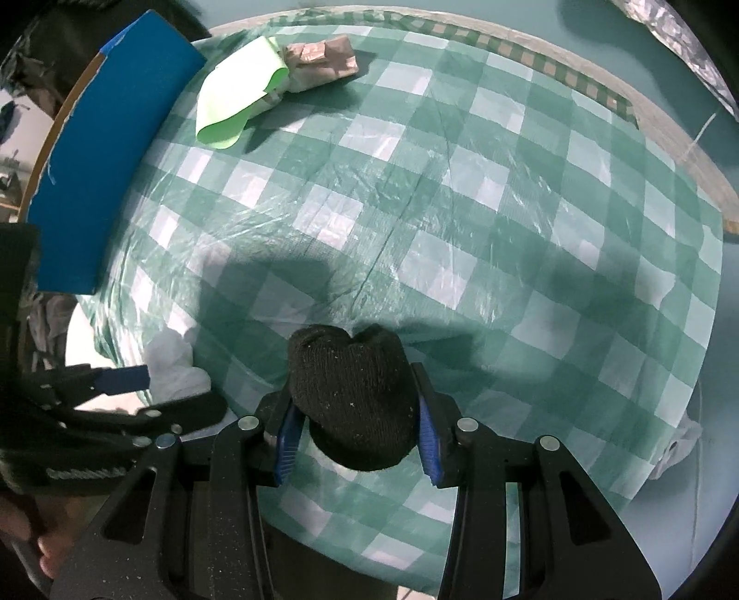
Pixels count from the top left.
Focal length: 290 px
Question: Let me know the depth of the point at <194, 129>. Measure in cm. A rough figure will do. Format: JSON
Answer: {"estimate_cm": 20}

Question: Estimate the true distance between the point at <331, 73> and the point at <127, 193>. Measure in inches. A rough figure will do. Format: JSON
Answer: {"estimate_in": 10}

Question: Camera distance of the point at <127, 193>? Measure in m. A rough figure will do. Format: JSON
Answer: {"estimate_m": 0.22}

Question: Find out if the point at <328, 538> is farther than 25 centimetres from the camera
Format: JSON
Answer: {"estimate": false}

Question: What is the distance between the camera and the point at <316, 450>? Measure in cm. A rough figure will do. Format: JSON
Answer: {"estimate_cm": 15}

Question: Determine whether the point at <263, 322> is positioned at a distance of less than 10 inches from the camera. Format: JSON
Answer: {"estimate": true}

